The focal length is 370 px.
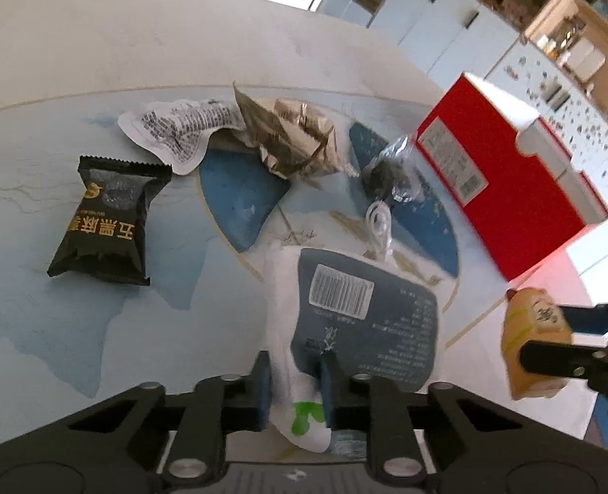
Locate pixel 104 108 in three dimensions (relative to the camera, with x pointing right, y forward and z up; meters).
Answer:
(-0.153, 0.241, 0.110)

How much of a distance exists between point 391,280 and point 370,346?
0.04m

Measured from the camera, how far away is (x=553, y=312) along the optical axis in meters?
0.18

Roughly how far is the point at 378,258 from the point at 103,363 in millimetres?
199

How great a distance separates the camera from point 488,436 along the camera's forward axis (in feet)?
0.20

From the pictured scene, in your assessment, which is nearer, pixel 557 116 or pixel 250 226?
pixel 250 226

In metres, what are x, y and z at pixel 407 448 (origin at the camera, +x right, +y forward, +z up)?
(0.021, 0.063, -0.040)

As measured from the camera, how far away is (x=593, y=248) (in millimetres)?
1552

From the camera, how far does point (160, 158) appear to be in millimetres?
226

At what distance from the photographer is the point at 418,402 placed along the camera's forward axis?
8.9 centimetres

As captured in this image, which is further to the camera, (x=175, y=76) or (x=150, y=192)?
(x=175, y=76)

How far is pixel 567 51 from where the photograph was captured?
1.55 metres

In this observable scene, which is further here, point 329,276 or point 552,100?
point 552,100

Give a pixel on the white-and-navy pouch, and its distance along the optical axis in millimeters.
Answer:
(348, 318), 164 millimeters

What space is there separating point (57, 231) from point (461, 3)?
8.220ft

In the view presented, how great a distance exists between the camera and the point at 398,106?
46.7 cm

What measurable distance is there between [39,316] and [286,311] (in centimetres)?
12.4

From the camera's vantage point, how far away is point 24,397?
0.401ft
